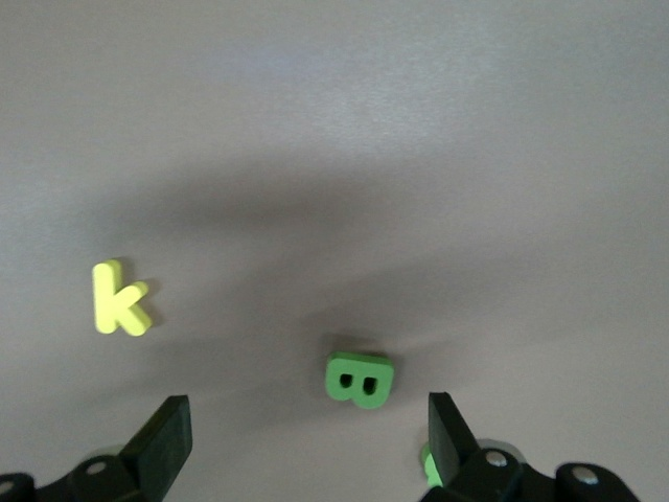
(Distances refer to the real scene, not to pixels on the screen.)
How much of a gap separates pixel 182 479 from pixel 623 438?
0.233 metres

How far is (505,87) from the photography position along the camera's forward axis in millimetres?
169

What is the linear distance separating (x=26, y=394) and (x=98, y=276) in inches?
3.13

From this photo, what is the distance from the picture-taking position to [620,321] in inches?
7.67

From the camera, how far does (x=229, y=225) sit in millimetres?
181

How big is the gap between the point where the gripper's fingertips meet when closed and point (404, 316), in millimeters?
59

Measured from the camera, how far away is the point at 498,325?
19.4 centimetres

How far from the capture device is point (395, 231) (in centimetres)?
18.3

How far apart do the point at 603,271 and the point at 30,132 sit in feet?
0.863

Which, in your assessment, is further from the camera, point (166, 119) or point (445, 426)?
point (166, 119)

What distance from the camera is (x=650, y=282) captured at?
0.190m

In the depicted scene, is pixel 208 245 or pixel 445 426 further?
pixel 208 245

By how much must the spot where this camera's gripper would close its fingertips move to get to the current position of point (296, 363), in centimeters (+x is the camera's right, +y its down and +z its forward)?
(-0.9, -0.6, 3.3)

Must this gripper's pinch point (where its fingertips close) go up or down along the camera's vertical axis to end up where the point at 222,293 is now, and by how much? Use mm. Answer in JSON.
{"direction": "up", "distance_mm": 41}

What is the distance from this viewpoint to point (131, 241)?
182 millimetres

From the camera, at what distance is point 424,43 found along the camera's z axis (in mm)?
165

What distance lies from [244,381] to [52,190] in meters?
0.122

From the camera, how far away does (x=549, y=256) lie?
0.613 ft

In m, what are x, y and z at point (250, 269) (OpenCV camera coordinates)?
(-0.039, 0.008, 0.186)

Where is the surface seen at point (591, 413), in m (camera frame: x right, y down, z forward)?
(0.131, 0.083, 0.206)

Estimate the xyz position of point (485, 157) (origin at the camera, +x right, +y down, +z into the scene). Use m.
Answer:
(0.065, -0.042, 0.176)

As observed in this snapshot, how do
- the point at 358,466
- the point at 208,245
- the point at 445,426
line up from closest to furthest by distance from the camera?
the point at 445,426 → the point at 208,245 → the point at 358,466

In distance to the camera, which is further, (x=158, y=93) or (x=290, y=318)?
(x=290, y=318)

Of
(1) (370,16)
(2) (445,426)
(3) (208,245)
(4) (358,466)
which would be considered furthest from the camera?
(4) (358,466)

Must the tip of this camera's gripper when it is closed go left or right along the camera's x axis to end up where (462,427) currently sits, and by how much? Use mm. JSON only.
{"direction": "right", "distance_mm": 49}

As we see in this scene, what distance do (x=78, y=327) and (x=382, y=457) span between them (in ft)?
0.538

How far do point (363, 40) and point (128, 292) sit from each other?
0.148 m
